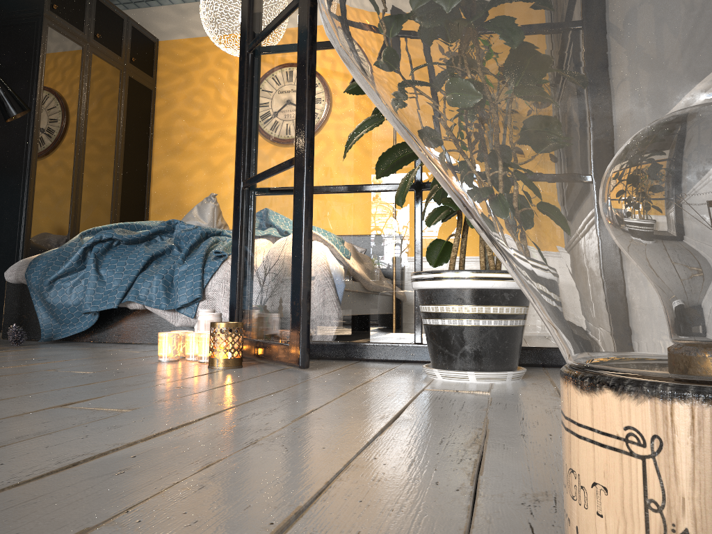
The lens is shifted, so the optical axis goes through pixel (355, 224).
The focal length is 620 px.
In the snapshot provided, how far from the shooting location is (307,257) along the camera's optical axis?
6.13 ft

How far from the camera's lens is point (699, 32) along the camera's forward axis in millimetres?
195

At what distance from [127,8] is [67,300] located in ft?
12.6

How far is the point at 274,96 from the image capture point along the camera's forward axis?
2194 mm

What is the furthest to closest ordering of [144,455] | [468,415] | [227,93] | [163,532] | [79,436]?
1. [227,93]
2. [468,415]
3. [79,436]
4. [144,455]
5. [163,532]

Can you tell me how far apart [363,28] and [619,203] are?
0.14 meters

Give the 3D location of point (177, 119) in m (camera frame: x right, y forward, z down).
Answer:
(-1.62, 5.58, -0.96)

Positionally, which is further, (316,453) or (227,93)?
(227,93)

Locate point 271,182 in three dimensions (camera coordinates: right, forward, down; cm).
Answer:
(-30, 215, -15)

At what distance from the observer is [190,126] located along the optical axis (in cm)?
554

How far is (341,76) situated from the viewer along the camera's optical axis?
240cm

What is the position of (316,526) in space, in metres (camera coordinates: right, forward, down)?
(-0.04, 0.55, 0.27)

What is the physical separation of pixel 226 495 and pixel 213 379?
1.03m

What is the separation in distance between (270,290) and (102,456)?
129 centimetres

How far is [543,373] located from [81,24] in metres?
4.31

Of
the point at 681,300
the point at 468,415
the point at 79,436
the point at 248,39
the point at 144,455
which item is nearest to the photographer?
the point at 681,300

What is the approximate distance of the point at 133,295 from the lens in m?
2.85

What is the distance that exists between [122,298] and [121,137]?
2.62 metres

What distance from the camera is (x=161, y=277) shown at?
2.90 m

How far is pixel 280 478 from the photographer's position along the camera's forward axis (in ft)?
2.29

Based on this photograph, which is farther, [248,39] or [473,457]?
[248,39]

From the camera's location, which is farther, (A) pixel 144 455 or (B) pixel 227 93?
(B) pixel 227 93

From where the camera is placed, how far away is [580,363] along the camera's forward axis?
1.00 ft
